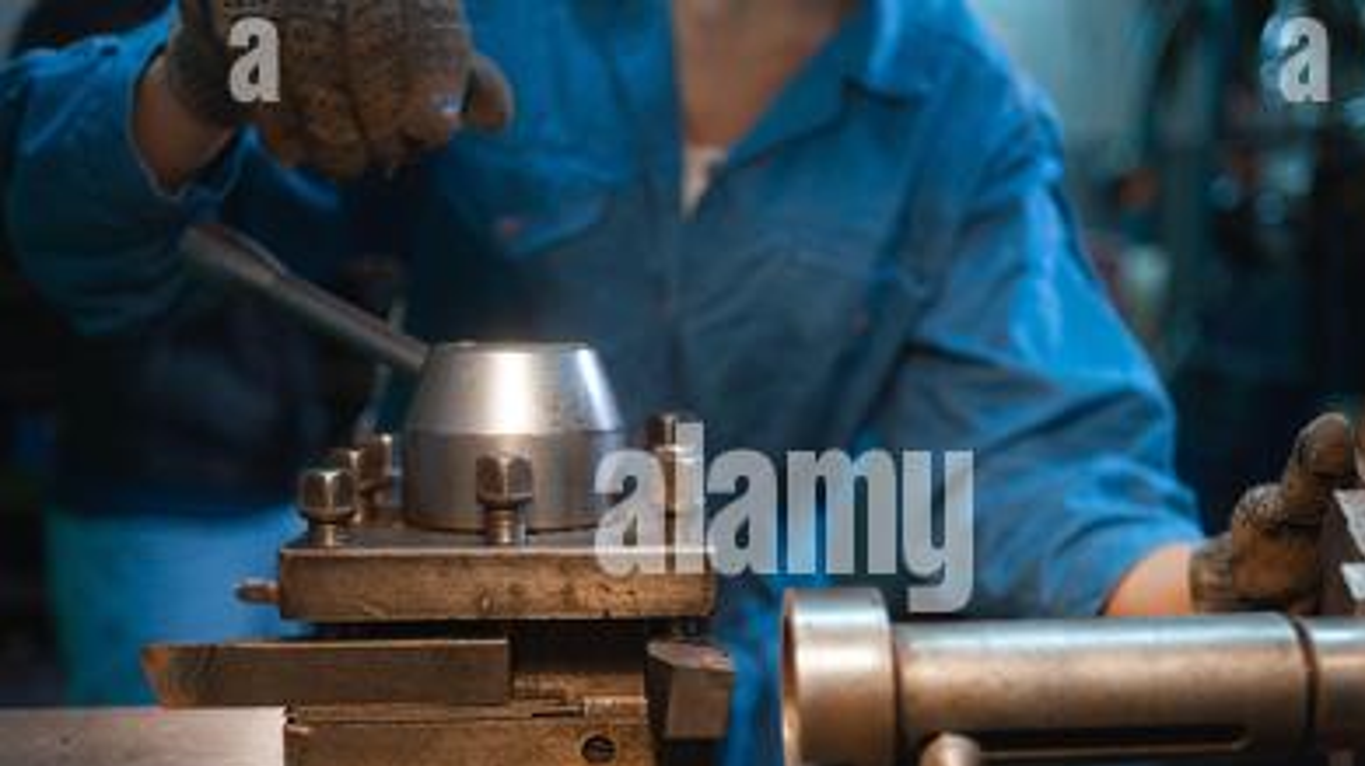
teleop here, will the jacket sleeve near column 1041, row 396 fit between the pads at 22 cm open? Yes.
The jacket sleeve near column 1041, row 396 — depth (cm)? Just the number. 147.6
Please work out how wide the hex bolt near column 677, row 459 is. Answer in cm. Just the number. 1.8
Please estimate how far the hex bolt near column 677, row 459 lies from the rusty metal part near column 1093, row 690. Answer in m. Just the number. 0.242
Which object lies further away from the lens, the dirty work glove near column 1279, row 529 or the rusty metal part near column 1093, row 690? dirty work glove
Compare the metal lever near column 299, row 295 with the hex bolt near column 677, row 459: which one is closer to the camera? hex bolt
